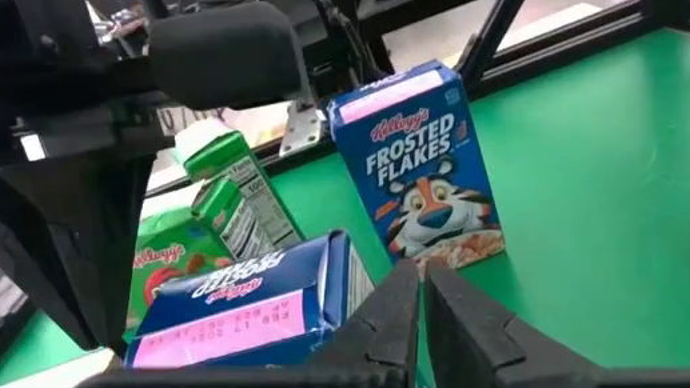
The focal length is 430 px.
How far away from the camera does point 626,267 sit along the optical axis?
0.729ft

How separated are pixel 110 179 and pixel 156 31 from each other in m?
0.062

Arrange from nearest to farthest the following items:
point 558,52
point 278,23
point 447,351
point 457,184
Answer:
point 447,351 < point 278,23 < point 457,184 < point 558,52

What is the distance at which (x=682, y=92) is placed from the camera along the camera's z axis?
1.073ft

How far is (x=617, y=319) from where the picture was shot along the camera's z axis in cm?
20.1

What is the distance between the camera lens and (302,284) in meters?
0.125

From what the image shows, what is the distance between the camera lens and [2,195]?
5.74 inches

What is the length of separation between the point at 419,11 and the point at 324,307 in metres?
0.789

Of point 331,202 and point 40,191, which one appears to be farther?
point 331,202

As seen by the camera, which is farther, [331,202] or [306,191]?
[306,191]

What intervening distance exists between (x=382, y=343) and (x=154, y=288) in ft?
0.647

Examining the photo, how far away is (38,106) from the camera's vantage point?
5.50 inches

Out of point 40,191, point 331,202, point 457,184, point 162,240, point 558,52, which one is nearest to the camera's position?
point 40,191

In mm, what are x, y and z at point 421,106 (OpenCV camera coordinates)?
(39, -45, 220)

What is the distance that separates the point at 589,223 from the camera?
258 mm

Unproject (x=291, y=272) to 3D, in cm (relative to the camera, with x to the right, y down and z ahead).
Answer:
(-1.6, 2.3, 13.0)

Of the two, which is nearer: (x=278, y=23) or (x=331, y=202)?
(x=278, y=23)

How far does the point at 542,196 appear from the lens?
0.297m

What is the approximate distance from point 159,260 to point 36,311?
13.44 inches

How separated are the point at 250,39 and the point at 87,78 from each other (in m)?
0.057

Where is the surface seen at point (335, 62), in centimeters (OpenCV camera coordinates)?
(-0.9, -13.3, 44.1)

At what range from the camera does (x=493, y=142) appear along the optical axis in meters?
0.381

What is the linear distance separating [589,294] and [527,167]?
5.28 inches
